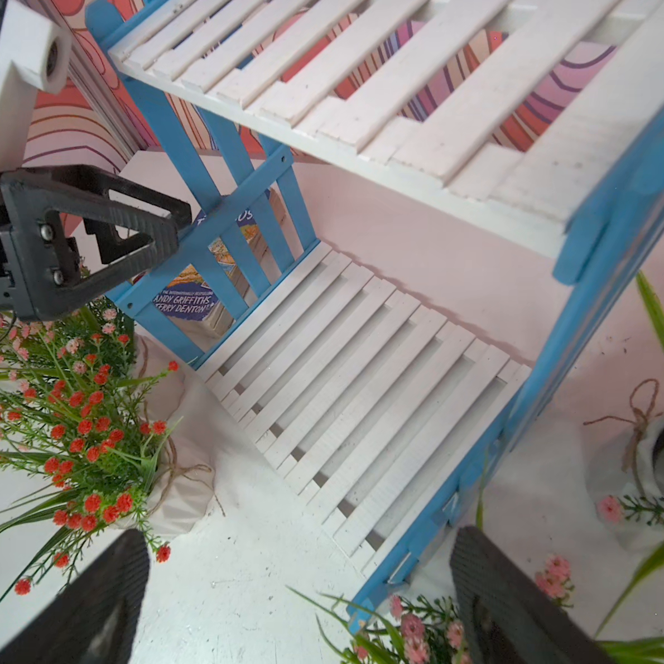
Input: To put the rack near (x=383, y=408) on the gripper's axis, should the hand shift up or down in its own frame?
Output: down
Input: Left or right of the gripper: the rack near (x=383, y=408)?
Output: right
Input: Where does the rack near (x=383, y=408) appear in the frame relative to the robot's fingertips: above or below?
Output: above
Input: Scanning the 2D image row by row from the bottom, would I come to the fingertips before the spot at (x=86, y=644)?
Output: no
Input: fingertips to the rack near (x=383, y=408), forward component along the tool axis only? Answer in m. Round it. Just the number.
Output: 0.23
